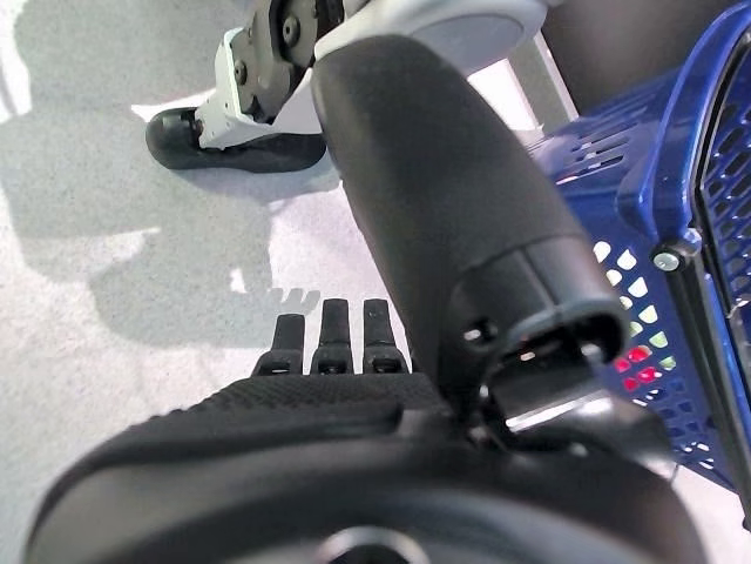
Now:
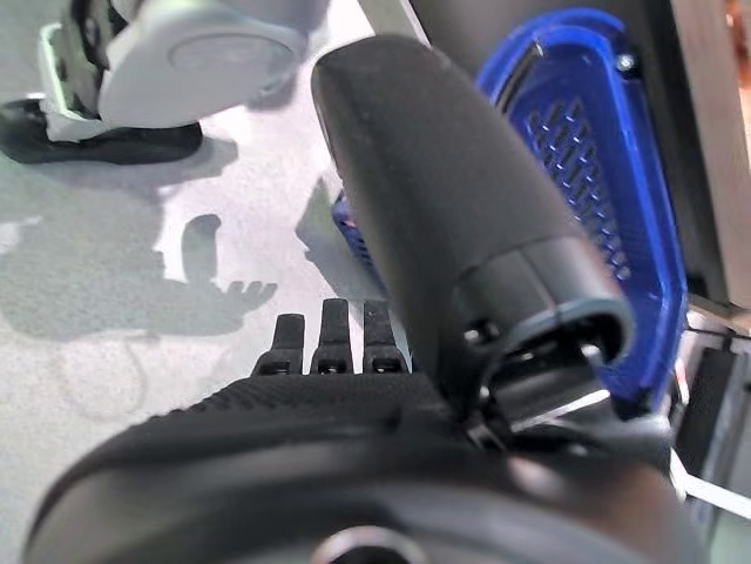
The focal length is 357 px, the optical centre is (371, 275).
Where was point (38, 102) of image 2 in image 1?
[194, 111]
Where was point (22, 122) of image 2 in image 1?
[178, 129]
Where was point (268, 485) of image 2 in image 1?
on the gripper
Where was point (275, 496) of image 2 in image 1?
on the gripper
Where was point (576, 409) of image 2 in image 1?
moved
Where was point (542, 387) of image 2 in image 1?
on the gripper
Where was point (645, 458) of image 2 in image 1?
on the gripper
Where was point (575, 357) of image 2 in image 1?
on the gripper
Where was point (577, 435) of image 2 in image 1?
on the gripper
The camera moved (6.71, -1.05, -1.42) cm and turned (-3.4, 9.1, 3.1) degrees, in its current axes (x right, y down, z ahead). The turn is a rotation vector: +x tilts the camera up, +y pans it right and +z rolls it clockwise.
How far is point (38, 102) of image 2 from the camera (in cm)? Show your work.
In image 1: (194, 111)
Lens distortion: small
With the camera's turn undone = (194, 111) rotated by (3.4, -9.1, -3.1) degrees = (98, 79)
Shift in x = 98 − 38 = 60 px
Pixels from centre = 98 − 371 = -273 px
Depth = (focal length × move right − pixels from centre × move ahead) ÷ shift = (357 × 6.71 − (-273) × (-1.42)) ÷ 60 = (2395.47 − 387.66) ÷ 60 = 2007.81 ÷ 60 = 33.5 cm
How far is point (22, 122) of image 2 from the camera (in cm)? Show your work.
In image 1: (178, 129)
Lens distortion: small
With the camera's turn undone = (178, 129) rotated by (3.4, -9.1, -3.1) degrees = (80, 99)
Shift in x = 80 − 22 = 58 px
Pixels from centre = 80 − 371 = -291 px
Depth = (focal length × move right − pixels from centre × move ahead) ÷ shift = (357 × 6.71 − (-291) × (-1.42)) ÷ 58 = (2395.47 − 413.22) ÷ 58 = 1982.25 ÷ 58 = 34.2 cm
